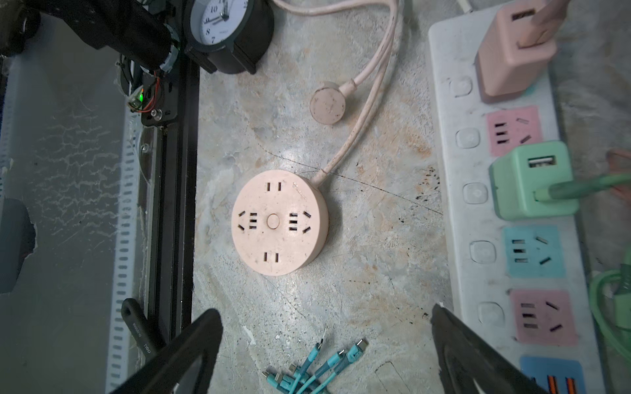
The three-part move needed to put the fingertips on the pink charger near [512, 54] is 4.5 inches to the right, 3.8 inches up and 3.6 inches forward.
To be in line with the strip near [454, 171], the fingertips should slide 4.2 inches to the right.
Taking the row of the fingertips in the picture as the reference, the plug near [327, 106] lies above it.
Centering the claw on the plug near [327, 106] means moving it 0.2 inches to the right and 2.4 inches up.
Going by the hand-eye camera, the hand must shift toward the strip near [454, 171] up.
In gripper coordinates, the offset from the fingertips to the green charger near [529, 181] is 4.7 inches to the right, 1.4 inches up and 2.2 inches forward.
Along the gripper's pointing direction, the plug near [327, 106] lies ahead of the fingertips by 6.8 inches.
